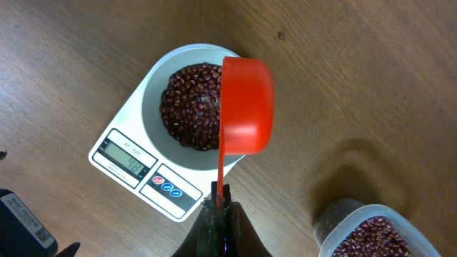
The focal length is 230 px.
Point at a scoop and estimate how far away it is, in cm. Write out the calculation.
Location: (246, 86)
Endpoints: (219, 131), (269, 133)
Span in pixels = √((269 − 219)² + (133 − 131)²) = 50 px
True span ≈ 2.6 cm
Distance from the camera = focal length × true span / span in pixels = 230 × 2.6 / 50 = 12.0 cm
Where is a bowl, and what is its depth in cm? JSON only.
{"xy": [194, 53], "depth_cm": 22.4}
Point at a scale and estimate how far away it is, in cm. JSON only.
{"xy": [172, 185], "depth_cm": 30.3}
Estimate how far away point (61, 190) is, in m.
0.315
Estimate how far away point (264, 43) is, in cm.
29.9
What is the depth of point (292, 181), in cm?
33.5
